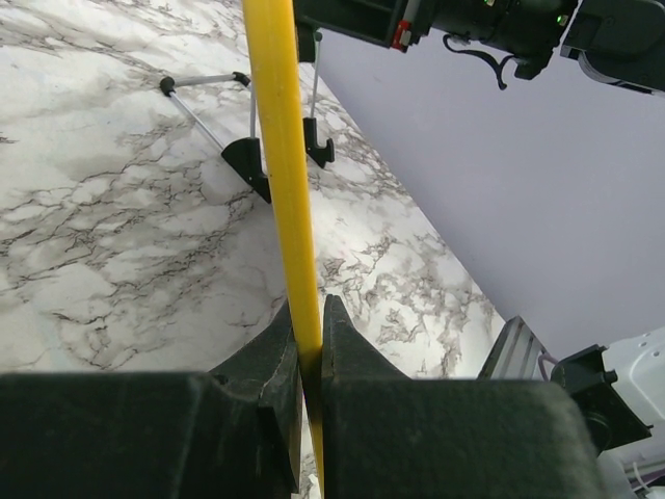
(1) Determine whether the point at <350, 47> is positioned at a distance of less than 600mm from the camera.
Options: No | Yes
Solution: No
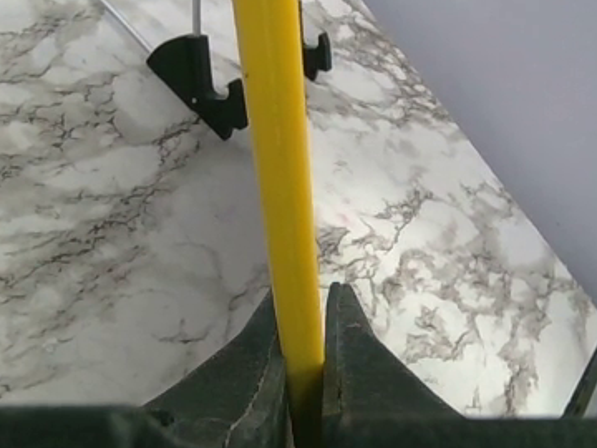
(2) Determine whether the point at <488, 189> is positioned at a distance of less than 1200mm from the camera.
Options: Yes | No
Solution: Yes
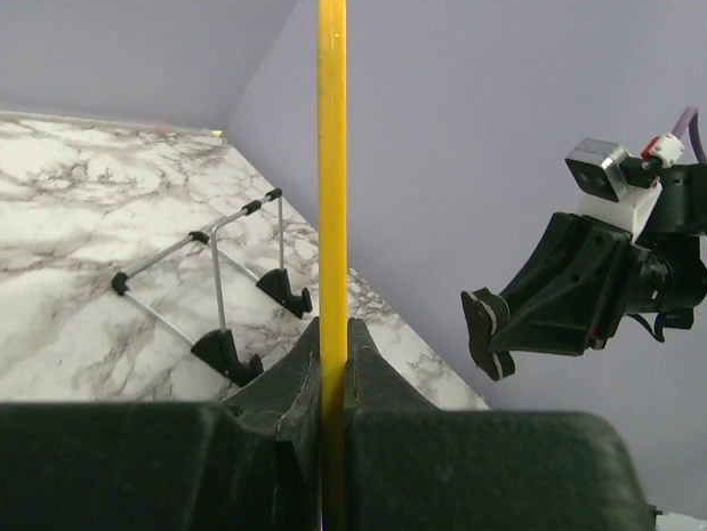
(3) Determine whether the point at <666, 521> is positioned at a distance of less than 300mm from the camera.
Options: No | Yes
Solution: No
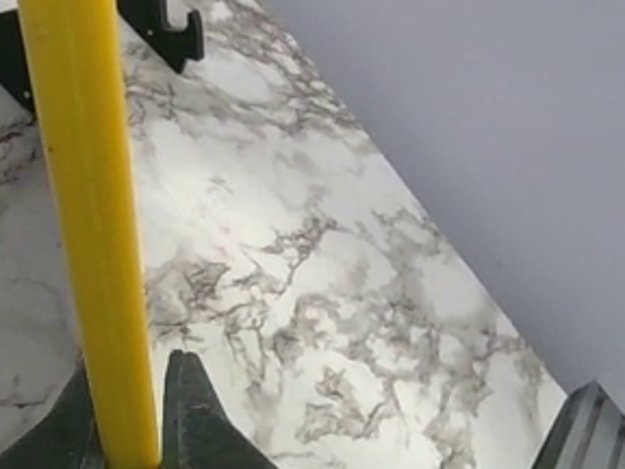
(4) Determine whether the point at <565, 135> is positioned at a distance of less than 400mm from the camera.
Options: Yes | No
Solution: No
